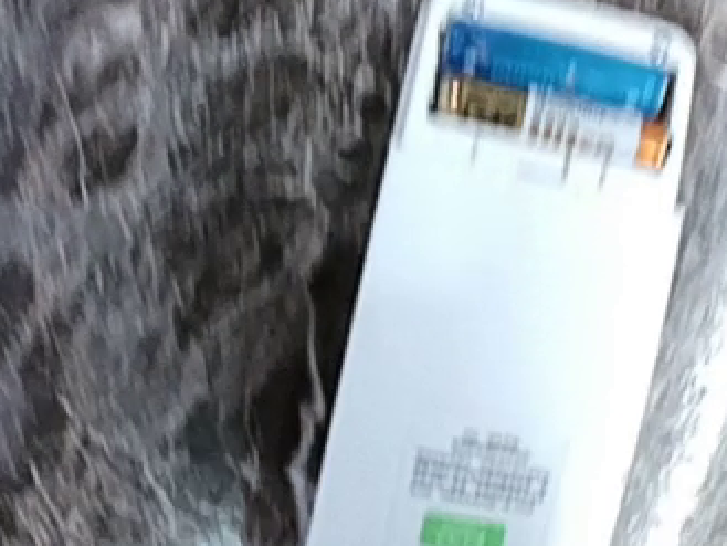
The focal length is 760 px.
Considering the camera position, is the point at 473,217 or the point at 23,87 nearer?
the point at 473,217

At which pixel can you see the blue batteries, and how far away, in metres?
(555, 60), 0.131 metres

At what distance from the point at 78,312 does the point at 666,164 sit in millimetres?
118

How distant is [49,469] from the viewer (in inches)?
5.89

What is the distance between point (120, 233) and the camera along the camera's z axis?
5.88 inches

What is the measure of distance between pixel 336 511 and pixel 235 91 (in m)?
0.08

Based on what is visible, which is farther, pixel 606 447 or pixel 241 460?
pixel 241 460

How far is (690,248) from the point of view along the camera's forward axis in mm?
143

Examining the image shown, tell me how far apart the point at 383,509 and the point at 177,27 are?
0.340 feet

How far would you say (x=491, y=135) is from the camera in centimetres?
13.0

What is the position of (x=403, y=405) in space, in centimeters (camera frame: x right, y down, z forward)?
(0.7, 2.3, 12.9)

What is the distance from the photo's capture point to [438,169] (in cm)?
13.0

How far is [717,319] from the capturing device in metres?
0.14

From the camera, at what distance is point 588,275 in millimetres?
127

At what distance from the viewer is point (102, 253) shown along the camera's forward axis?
0.491ft

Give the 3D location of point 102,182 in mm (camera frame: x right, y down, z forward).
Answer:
(-54, -19, 150)

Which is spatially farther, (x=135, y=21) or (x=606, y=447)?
(x=135, y=21)

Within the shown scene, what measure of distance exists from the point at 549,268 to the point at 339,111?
0.170 feet
